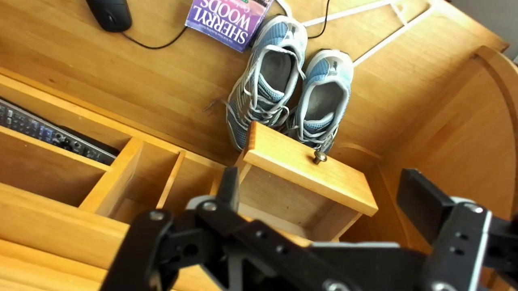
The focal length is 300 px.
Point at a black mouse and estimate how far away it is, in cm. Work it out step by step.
Location: (105, 13)
Edges: (94, 16), (130, 16)
Size in pixels = 130 - 94 = 36 px
Actual size ≈ 5.7 cm
Depth = focal length * actual size / size in pixels = 300 * 5.7 / 36 = 47.5 cm
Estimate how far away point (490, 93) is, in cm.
46.1
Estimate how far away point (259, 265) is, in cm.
8.3
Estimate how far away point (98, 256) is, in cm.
26.9
